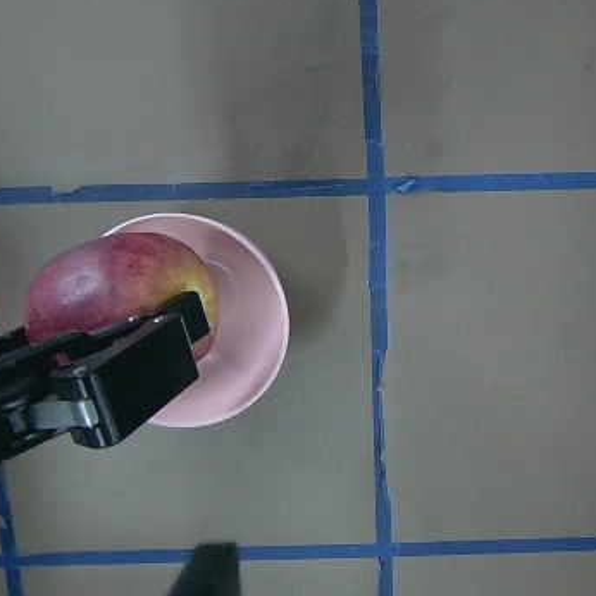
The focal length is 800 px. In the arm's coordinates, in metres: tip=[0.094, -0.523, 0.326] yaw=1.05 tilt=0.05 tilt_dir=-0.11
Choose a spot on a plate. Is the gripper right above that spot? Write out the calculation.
Plate: at (240, 366)
Spot straight below the gripper: (431, 283)
Offset right in the image: about -0.114 m
Offset up in the image: about -0.045 m
Image right, in the arm's axes = (cos(yaw), sin(yaw)) = (cos(1.05), sin(1.05)) = (0.498, 0.867)
Image up, in the arm's axes = (-sin(yaw), cos(yaw)) = (-0.867, 0.498)
Move = offset right * image right + offset up * image up = -0.114 * (0.498, 0.867) + (-0.045) * (-0.867, 0.498) = (-0.018, -0.121) m
Target = tip + move = (0.094, -0.523) + (-0.018, -0.121) = (0.076, -0.644) m
Length of the move = sqrt((-0.018)^2 + (-0.121)^2) = 0.122 m
Lined up (within 0.02 m)? 0.122 >= 0.02, so no
